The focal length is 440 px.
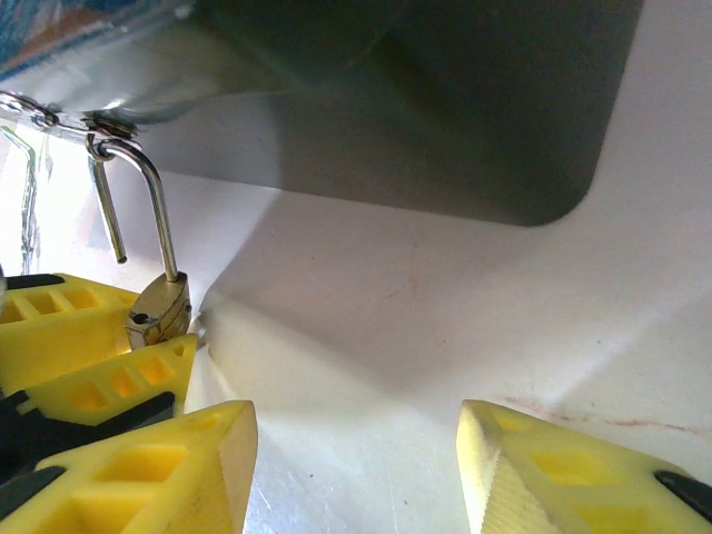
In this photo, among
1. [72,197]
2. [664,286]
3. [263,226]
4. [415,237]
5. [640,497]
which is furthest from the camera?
[72,197]

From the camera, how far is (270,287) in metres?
0.156

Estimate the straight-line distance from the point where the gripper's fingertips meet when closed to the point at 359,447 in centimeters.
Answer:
3.0

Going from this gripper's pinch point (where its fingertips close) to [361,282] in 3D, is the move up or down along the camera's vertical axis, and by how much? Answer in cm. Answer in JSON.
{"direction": "up", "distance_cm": 2.9}

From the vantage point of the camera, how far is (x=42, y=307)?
0.146 m

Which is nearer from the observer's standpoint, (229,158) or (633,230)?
(633,230)

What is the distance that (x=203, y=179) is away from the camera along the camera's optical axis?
20.2 cm

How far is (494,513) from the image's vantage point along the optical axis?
0.245 ft

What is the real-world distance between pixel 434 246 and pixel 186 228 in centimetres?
13.4

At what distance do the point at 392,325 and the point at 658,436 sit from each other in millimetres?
63

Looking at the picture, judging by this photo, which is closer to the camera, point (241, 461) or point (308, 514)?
point (241, 461)

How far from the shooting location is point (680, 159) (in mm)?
84

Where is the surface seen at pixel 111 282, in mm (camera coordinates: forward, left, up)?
(249, 139, -9)

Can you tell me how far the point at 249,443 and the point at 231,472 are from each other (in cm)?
1.1

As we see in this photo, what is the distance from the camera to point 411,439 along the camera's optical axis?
0.360 feet

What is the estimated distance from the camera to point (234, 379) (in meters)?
0.160

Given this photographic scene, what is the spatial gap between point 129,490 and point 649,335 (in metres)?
0.091

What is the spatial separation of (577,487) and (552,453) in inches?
0.42

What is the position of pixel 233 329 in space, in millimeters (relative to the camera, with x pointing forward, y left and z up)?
(166, 46, -24)

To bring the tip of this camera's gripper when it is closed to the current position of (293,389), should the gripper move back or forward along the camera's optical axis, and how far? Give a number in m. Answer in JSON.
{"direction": "forward", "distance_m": 0.046}

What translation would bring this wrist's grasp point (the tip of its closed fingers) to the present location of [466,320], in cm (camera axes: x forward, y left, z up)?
(1.2, -2.6, 2.1)

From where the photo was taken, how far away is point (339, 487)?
0.397ft

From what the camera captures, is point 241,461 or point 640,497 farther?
point 241,461

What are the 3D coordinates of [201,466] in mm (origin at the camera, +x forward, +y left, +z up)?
(66, 23, -30)

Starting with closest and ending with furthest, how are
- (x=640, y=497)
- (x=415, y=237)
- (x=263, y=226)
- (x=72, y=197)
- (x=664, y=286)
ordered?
(x=640, y=497)
(x=664, y=286)
(x=415, y=237)
(x=263, y=226)
(x=72, y=197)

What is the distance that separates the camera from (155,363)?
5.80 inches

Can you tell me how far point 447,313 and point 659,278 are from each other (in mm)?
45
